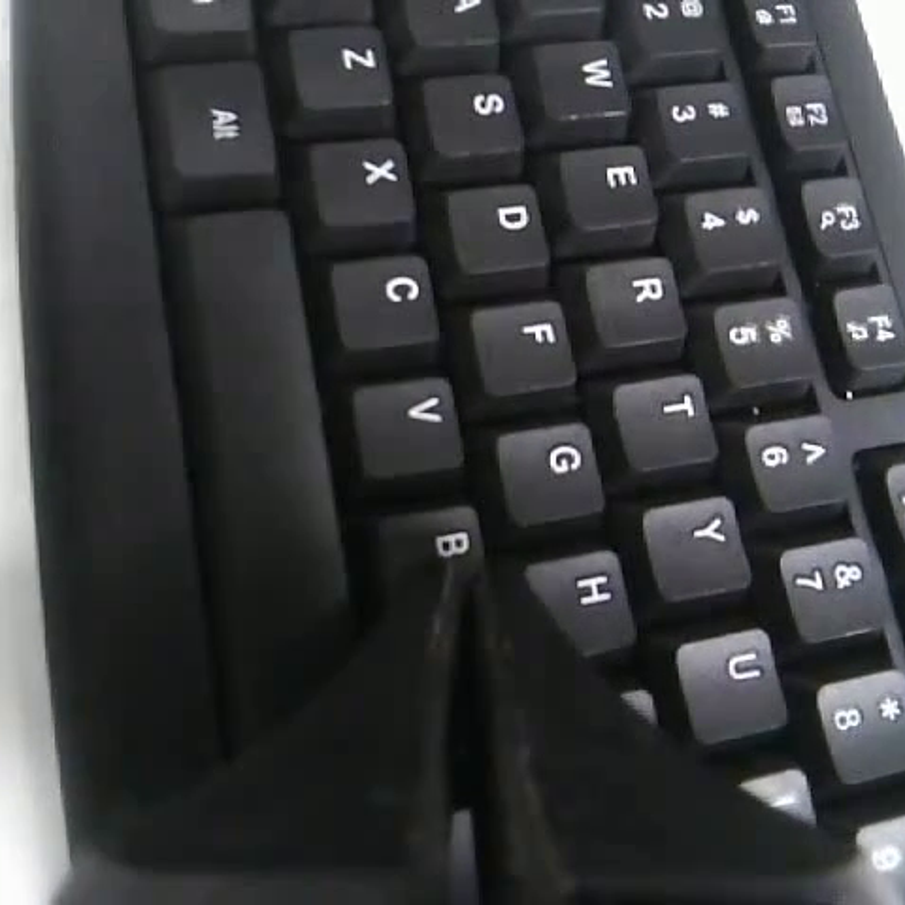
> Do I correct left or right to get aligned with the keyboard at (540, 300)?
right
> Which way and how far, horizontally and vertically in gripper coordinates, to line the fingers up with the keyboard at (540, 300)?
right 12 millimeters / up 41 millimeters
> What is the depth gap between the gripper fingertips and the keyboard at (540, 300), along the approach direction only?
~36 millimeters
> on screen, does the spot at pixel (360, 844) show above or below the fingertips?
below
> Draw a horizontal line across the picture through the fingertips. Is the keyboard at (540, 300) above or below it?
above
